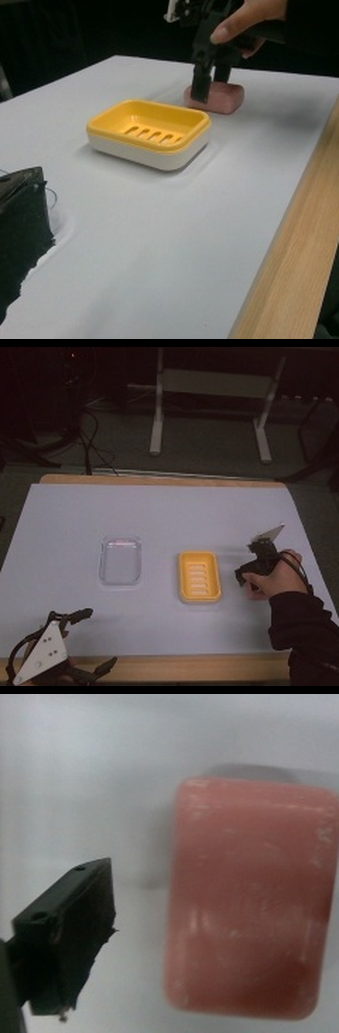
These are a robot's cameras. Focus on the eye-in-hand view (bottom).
Q1. Longest side of the pink soap bar located at x=252, y=899 — how long (centimeters)? Answer in a sentence.
A1. The true length of the pink soap bar located at x=252, y=899, not its pixel size, is 7.3 centimetres.

Q2. Check whether the width of the pink soap bar located at x=252, y=899 is under 2 centimetres.
A2. No

